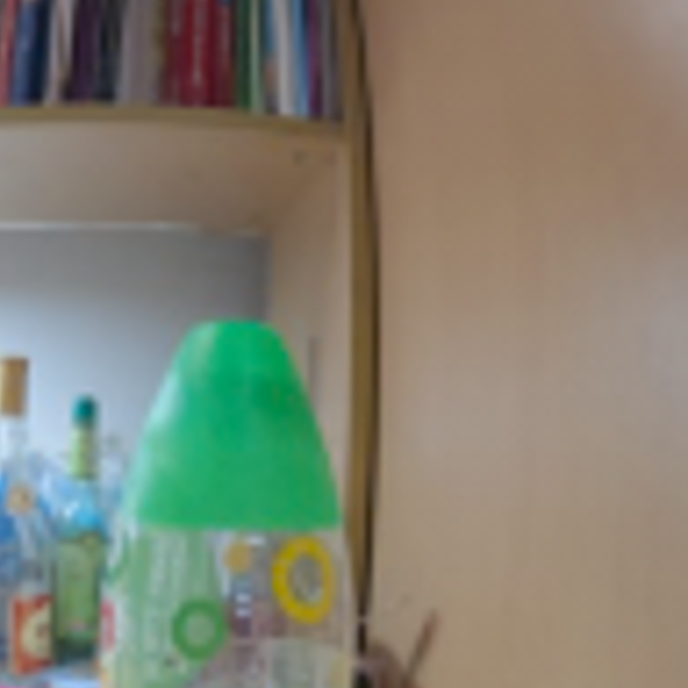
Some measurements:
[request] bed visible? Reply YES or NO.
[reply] NO.
[request] Find a bookshelf and give the pixel.
[reply] (25, 32)
